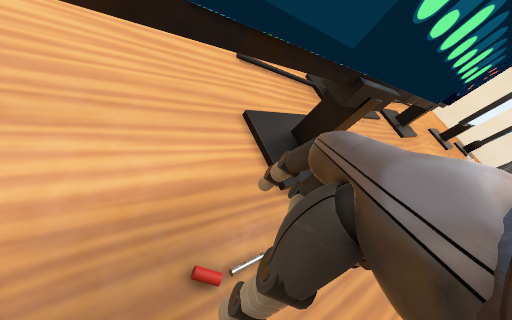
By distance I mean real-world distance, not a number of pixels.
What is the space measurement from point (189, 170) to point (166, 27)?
219mm

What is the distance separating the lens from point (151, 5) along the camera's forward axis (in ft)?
0.451

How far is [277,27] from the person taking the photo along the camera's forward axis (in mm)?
180

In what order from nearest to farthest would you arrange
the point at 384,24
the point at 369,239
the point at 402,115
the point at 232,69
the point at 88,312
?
1. the point at 369,239
2. the point at 88,312
3. the point at 384,24
4. the point at 232,69
5. the point at 402,115

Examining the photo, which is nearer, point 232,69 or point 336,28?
point 336,28

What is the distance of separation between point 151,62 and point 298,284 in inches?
18.97

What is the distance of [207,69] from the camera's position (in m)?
0.517

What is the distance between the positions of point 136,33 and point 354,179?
0.554 m

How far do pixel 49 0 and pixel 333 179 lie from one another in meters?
0.576

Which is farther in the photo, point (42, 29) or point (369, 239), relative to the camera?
point (42, 29)

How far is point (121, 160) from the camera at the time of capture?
0.288m

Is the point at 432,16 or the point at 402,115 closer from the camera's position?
the point at 432,16

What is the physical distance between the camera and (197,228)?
0.956 ft

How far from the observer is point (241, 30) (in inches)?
7.06

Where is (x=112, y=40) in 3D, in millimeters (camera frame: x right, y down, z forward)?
(-276, -230, 403)

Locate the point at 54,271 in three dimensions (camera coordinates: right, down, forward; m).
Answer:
(-0.191, 0.106, 0.199)

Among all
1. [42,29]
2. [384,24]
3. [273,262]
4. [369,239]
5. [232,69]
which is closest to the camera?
[369,239]

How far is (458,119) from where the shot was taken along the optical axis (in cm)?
277.0

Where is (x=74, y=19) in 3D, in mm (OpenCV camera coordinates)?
(-331, -256, 382)

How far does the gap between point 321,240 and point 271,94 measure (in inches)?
23.24

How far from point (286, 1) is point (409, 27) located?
0.196m

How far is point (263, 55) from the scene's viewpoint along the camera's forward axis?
0.213 meters

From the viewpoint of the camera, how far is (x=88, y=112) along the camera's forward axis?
0.301 m
